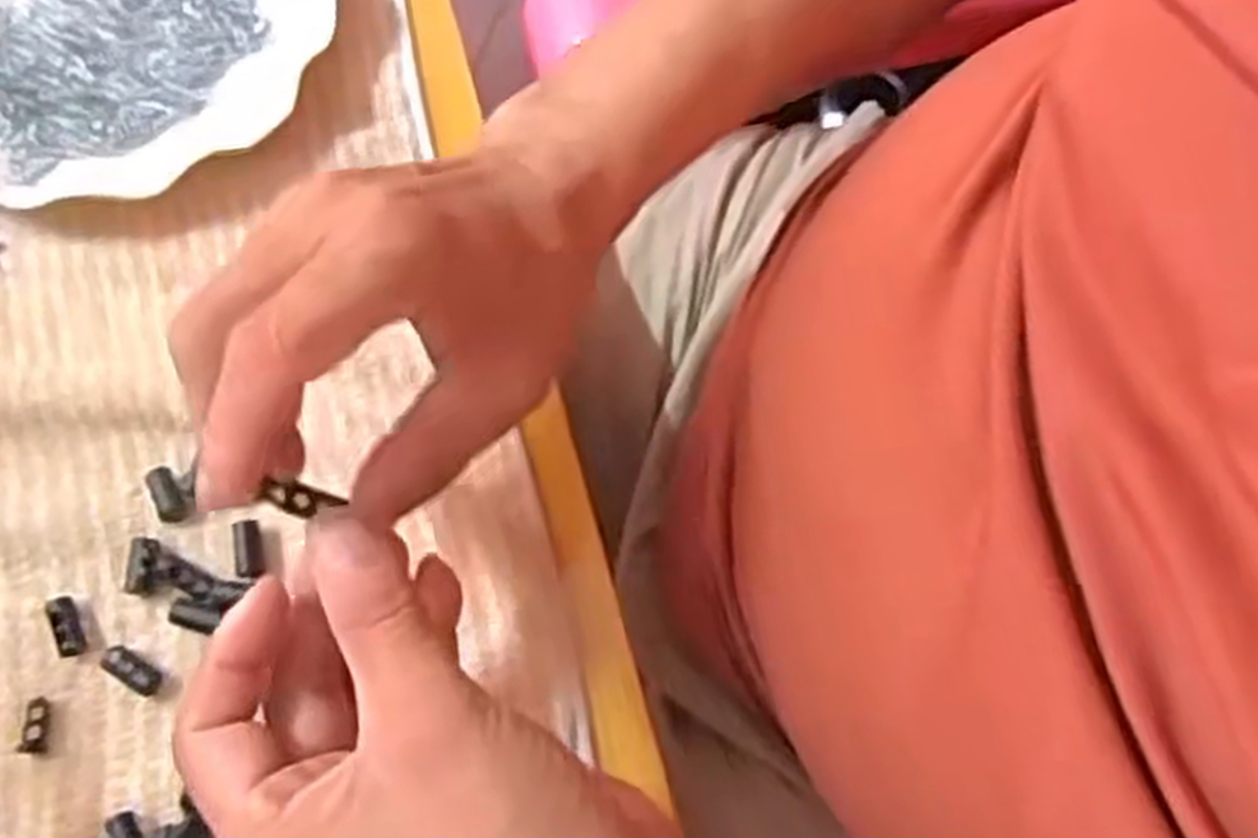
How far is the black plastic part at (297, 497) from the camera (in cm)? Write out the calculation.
Endpoints: (267, 481), (340, 508)
Actual size: about 2.1 cm
Size in the image = sqrt((340 - 267)^2 + (508 - 481)^2) = 78 px
Focal length: about 1180 px
Distance = focal length * actual size / size in the image = 1180 * 2.1 / 78 = 31.8 cm
